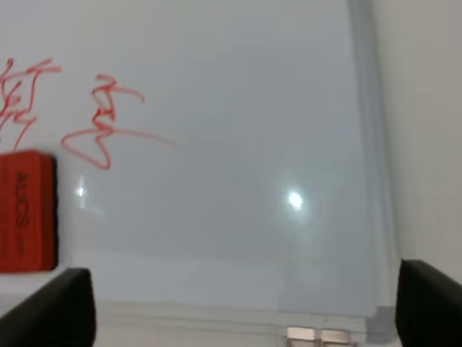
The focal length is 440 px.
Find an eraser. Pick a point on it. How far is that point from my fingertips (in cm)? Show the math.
Where the fingertips would meet: at (241, 284), depth ≈ 12.0 cm
Eraser: at (27, 171), depth ≈ 37.4 cm
Ahead = object depth − fingertip depth = 37.4 − 12.0 = 25.4 cm
Right of the fingertips ≈ -17.5 cm
Down from the fingertips ≈ -3.2 cm
Total distance = √(ahead² + right² + down²) = √(25.4² + (-17.5)² + (-3.2)²) = 31.0 cm
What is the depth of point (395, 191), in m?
0.321
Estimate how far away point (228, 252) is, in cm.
33.8
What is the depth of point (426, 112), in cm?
33.0
